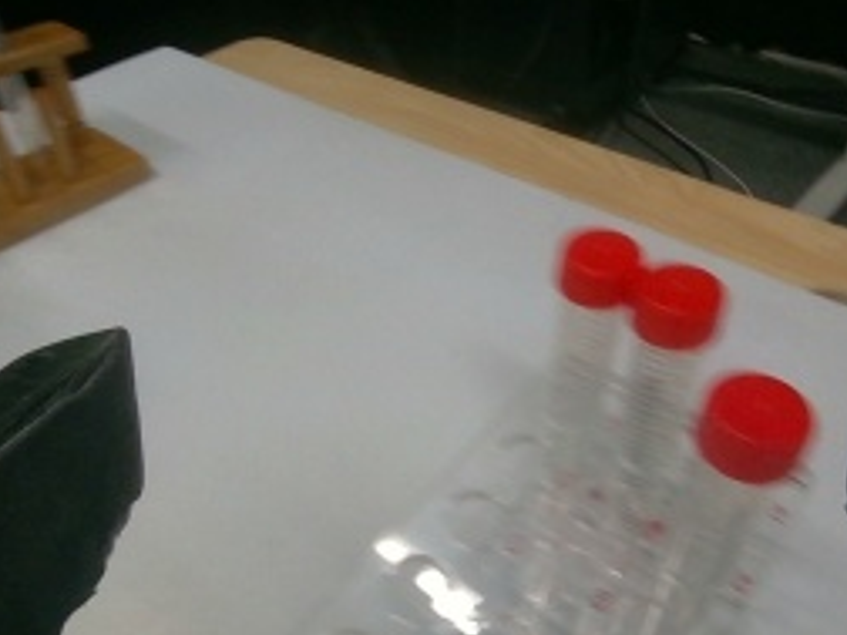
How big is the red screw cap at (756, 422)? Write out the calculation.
Real span ≈ 2.1 cm
Edges: (734, 478), (774, 378)
Apparent span = √((774 − 734)² + (478 − 378)²) = 108 px
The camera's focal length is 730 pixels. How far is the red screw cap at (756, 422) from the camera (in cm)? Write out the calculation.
Depth = focal length × real span / apparent span = 730 × 2.1 / 108 = 14.2 cm
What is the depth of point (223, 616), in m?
0.243
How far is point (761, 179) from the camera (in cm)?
156.7
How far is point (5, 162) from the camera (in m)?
0.397
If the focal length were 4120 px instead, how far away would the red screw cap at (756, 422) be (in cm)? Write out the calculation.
Depth = focal length × real span / apparent span = 4120 × 2.1 / 108 = 80.1 cm
